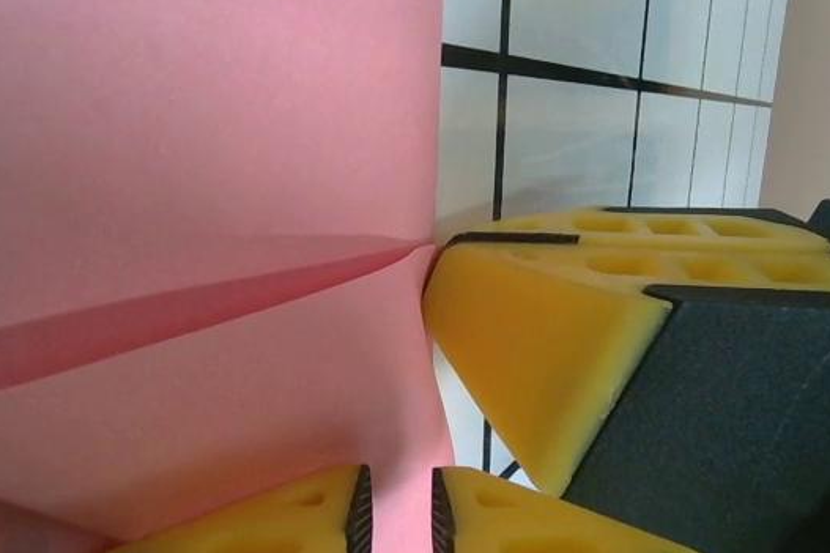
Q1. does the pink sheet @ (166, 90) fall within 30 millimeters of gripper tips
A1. nope

